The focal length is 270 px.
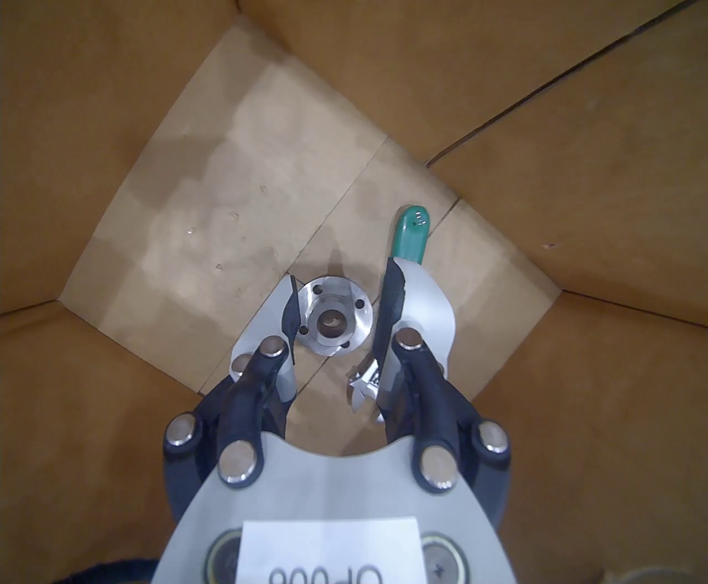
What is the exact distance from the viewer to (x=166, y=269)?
17.4 cm

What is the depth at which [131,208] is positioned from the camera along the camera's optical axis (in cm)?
16.5

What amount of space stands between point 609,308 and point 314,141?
0.22 meters

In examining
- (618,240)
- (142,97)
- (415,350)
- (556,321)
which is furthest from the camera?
(556,321)

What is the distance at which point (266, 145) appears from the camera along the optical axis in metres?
0.16

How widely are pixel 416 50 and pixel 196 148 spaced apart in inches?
5.36

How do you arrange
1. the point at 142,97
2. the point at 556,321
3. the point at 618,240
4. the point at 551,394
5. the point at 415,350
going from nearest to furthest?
1. the point at 415,350
2. the point at 618,240
3. the point at 142,97
4. the point at 551,394
5. the point at 556,321

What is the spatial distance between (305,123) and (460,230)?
12.3 cm

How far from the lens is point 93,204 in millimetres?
153

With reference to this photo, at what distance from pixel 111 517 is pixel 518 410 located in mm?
220

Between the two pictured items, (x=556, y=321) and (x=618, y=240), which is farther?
(x=556, y=321)

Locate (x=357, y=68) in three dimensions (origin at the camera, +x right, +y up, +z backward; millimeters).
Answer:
(8, 107, -127)

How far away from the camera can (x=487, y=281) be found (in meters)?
0.19

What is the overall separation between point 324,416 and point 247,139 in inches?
7.77

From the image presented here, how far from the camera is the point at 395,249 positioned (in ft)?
0.57

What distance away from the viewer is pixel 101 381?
5.75 inches

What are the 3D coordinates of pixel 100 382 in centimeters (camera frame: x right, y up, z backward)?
(-13.8, -5.7, -14.5)

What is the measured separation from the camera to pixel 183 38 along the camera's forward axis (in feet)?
0.41

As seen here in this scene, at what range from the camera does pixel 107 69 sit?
10.7cm

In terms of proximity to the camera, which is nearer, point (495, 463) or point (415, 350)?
point (495, 463)

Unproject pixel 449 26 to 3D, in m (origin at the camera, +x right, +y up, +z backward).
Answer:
(0.035, 0.082, -0.078)

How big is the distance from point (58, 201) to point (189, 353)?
115mm

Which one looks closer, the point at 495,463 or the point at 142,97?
the point at 495,463
